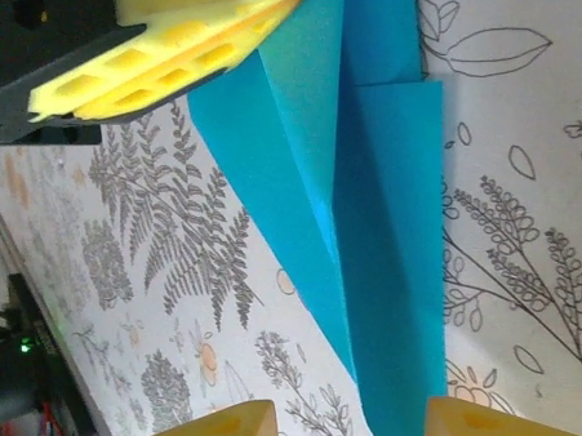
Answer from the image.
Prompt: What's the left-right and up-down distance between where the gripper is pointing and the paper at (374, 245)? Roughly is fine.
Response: right 1 centimeter, then up 2 centimeters

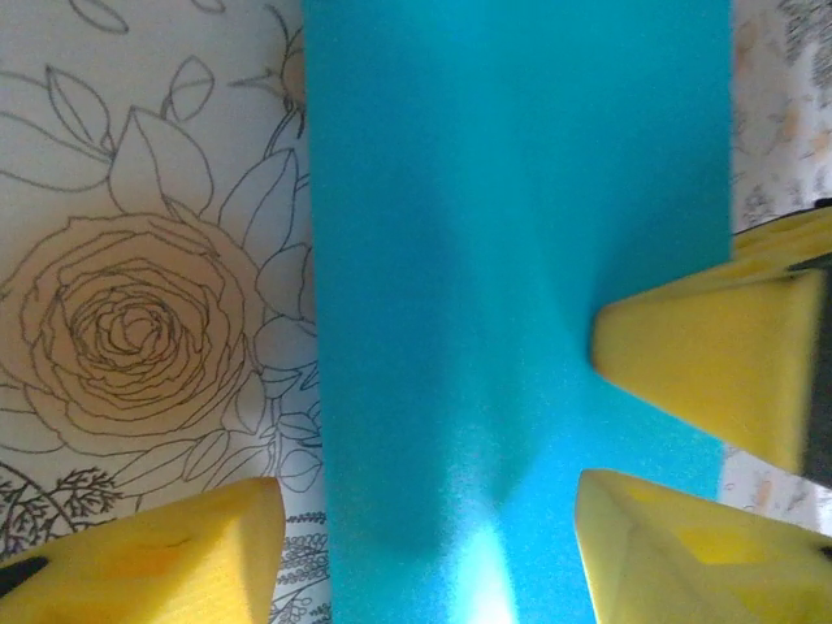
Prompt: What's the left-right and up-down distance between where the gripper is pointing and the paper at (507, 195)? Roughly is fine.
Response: right 2 centimeters, then up 5 centimeters

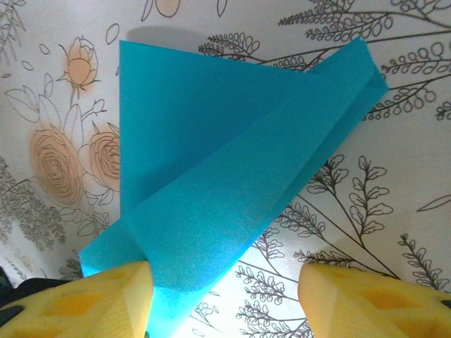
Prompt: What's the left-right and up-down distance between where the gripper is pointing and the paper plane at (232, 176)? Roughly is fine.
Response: right 0 centimeters, then up 4 centimeters

